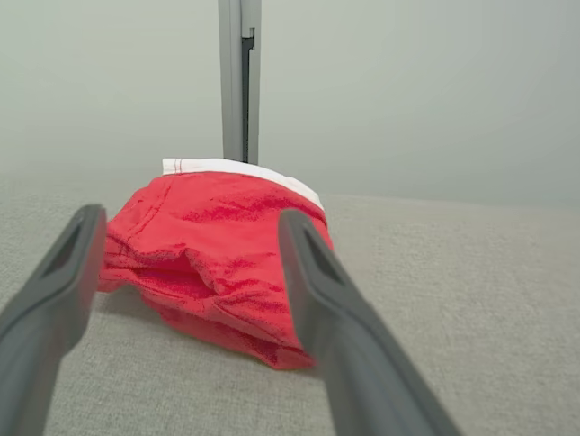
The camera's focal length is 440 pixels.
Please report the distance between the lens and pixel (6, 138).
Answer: About 80.0 cm
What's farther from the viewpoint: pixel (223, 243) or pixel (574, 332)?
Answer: Pixel (574, 332)
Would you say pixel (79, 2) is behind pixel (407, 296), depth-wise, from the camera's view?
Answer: Yes
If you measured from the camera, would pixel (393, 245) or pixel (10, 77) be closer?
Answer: Pixel (393, 245)
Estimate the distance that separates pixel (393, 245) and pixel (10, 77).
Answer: About 76.7 cm
